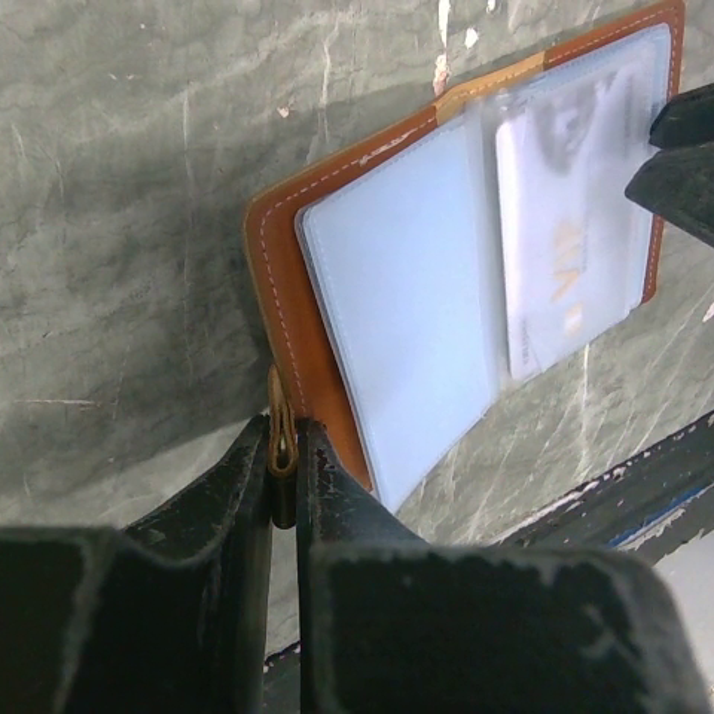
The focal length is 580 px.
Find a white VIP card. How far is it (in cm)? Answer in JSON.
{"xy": [574, 130], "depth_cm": 15.7}
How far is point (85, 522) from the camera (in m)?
0.147
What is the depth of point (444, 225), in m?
0.144
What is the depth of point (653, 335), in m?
0.253
